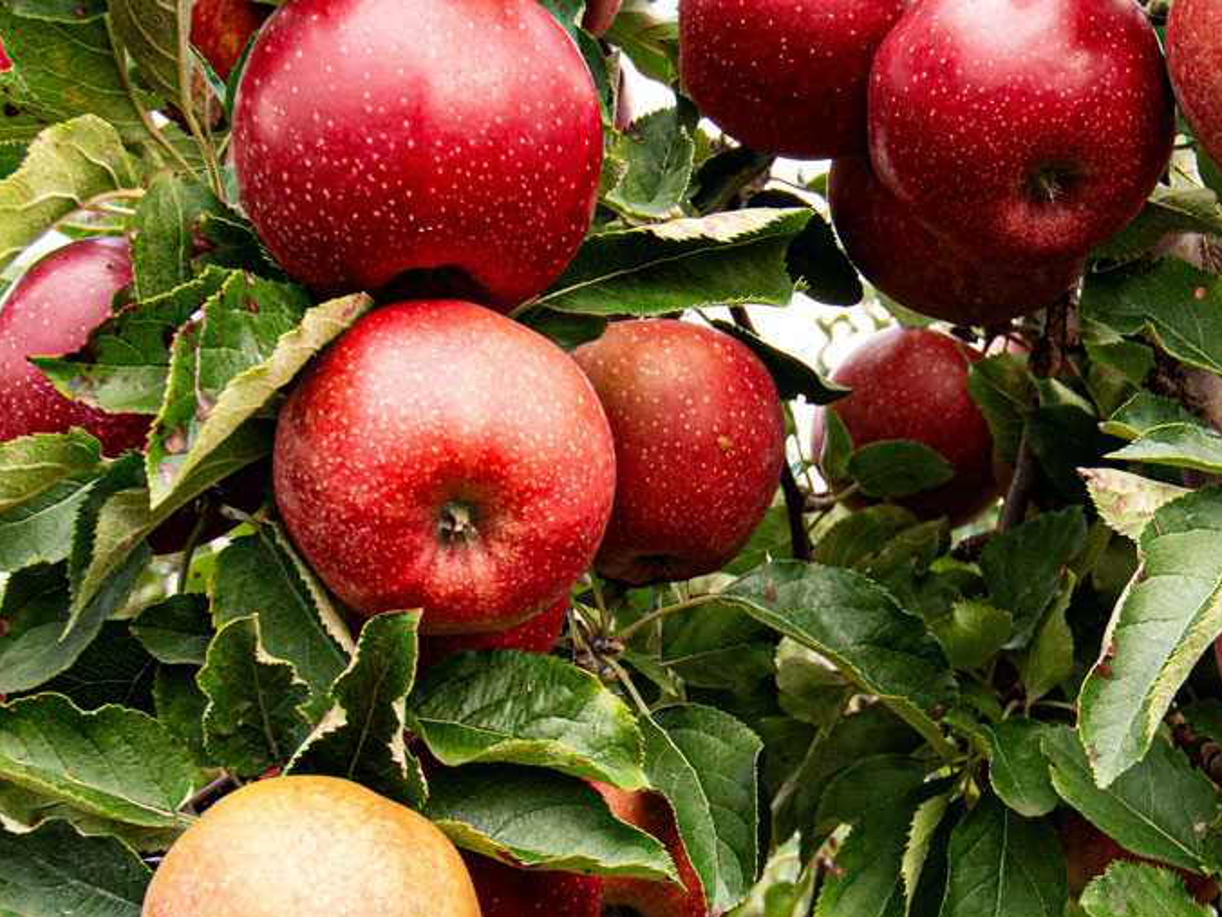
The estimated width of the dark red apple near (447, 467) is 7.6cm.
The dark red apple near (447, 467) has a depth from the camera of 53.6cm.
